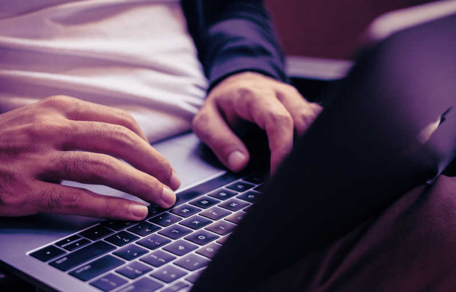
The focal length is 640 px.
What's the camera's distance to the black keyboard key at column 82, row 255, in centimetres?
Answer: 37.4 centimetres
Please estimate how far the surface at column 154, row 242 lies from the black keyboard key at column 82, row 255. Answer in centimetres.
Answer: 4.3 centimetres
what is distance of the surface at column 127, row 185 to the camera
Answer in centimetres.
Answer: 41.1 centimetres
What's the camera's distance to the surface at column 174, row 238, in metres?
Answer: 0.392 metres
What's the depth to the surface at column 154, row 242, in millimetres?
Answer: 387 millimetres
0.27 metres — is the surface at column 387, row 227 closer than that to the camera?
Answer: no
